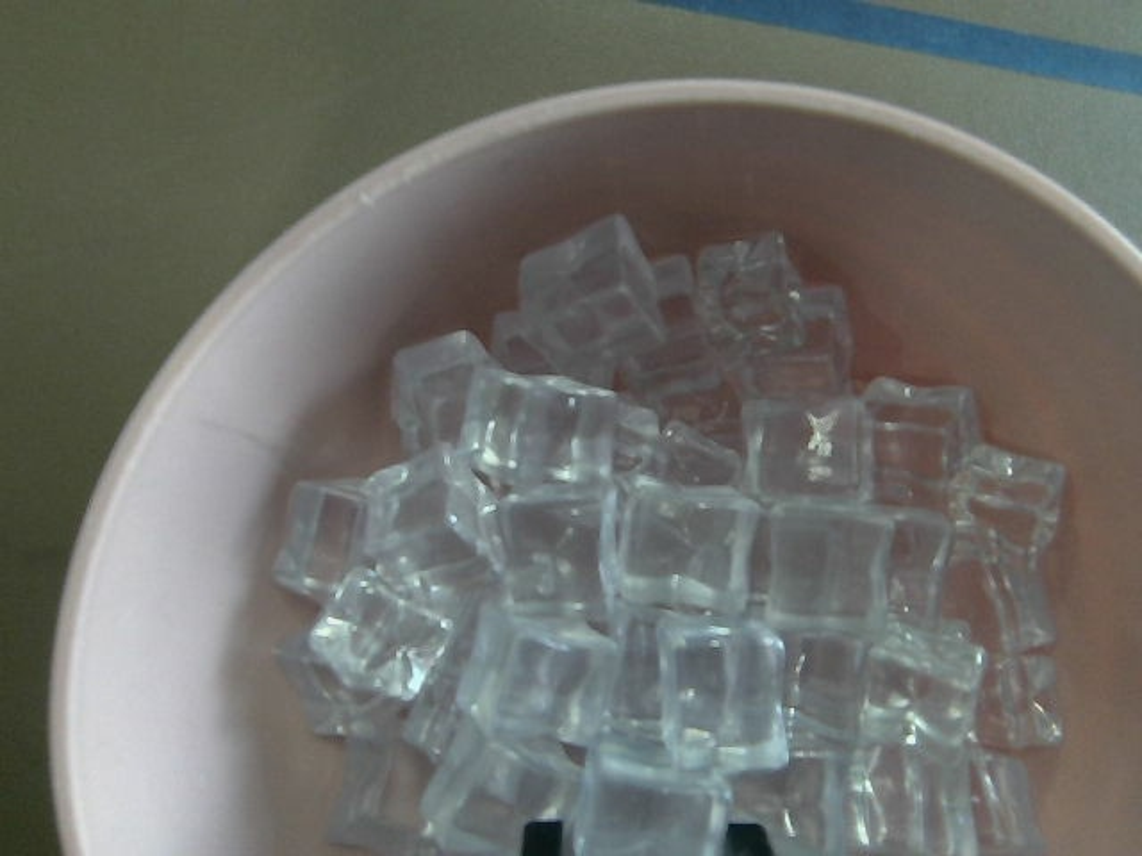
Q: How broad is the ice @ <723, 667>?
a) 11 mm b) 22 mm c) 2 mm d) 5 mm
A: b
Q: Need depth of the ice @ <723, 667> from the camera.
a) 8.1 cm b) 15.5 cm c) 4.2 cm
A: b
